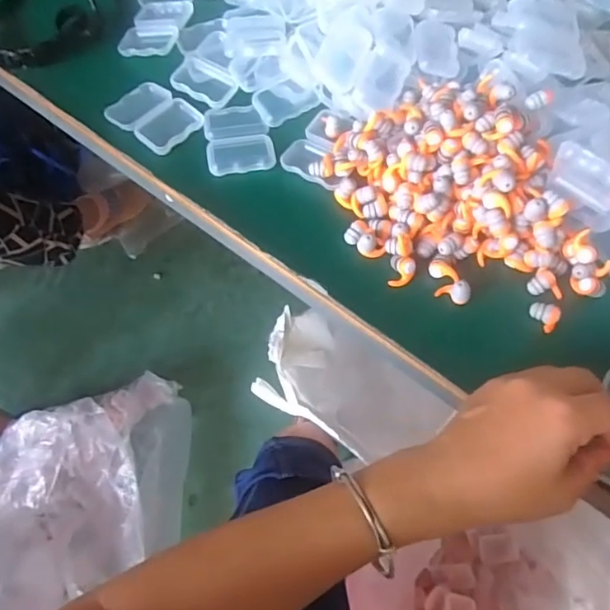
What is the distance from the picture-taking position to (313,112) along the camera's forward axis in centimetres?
46.8

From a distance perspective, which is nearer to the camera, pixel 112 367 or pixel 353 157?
pixel 353 157

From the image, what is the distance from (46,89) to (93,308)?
2.396 feet

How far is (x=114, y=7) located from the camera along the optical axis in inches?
21.53

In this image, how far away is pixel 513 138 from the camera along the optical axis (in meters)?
0.39

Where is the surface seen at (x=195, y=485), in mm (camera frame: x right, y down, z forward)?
(-202, 334, 991)

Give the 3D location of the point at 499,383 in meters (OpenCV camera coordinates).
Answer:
(0.112, 0.045, 0.309)

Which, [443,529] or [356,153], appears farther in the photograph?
[356,153]

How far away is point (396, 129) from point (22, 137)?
1095 millimetres

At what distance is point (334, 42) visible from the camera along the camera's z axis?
17.79 inches

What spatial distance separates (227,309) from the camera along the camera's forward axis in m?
1.22

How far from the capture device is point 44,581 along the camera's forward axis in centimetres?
84.7

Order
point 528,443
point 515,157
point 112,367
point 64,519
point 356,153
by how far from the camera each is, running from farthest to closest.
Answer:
point 112,367 → point 64,519 → point 356,153 → point 515,157 → point 528,443

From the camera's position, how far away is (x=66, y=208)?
1.06m

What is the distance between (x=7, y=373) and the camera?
1096mm

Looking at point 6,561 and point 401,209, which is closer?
point 401,209

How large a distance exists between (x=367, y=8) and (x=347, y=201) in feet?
0.58

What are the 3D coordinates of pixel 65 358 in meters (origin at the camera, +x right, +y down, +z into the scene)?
(-0.505, 0.112, 1.130)

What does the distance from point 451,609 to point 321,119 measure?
0.61m

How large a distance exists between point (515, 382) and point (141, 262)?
106.9cm

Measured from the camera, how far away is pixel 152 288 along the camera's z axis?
4.009 feet

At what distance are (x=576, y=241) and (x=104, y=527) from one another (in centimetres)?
87.4

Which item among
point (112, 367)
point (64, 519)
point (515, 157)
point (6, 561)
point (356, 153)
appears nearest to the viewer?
point (515, 157)
